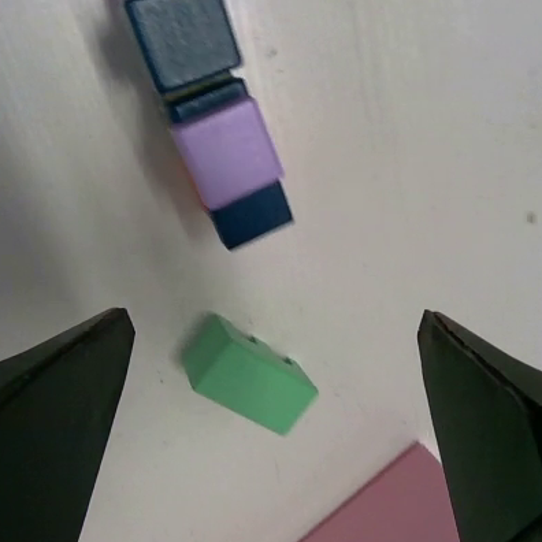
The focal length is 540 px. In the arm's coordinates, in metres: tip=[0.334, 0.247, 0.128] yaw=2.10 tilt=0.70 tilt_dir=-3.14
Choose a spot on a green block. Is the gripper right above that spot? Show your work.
Green block: pixel (231, 367)
Spot straight below the gripper: (191, 232)
Error right in the picture ≈ 0.010 m
Error up in the picture ≈ -0.058 m
Picture right, in the arm's axes = (cos(yaw), sin(yaw)) = (cos(2.10), sin(2.10)) = (-0.505, 0.863)
Picture up, in the arm's axes = (-sin(yaw), cos(yaw)) = (-0.863, -0.505)
Move = error right × picture right + error up × picture up = 0.010 × (-0.505, 0.863) + (-0.058) × (-0.863, -0.505) = (0.045, 0.038) m
Target = tip + move = (0.334, 0.247) + (0.045, 0.038) = (0.379, 0.285) m
Distance to move = √(0.045² + 0.038²) = 0.059 m
Lined up (within 0.02 m)? 0.059 ≥ 0.02, so no
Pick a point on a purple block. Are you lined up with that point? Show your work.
Purple block: pixel (225, 145)
Spot straight below the gripper: (191, 232)
Error right in the picture ≈ 0.002 m
Error up in the picture ≈ 0.044 m
Picture right, in the arm's axes = (cos(yaw), sin(yaw)) = (cos(2.10), sin(2.10)) = (-0.505, 0.863)
Picture up, in the arm's axes = (-sin(yaw), cos(yaw)) = (-0.863, -0.505)
Move = error right × picture right + error up × picture up = 0.002 × (-0.505, 0.863) + 0.044 × (-0.863, -0.505) = (-0.039, -0.020) m
Target = tip + move = (0.334, 0.247) + (-0.039, -0.020) = (0.295, 0.227) m
Distance to move = √((-0.039)² + (-0.020)²) = 0.044 m
Lined up (within 0.02 m)? 0.044 ≥ 0.02, so no
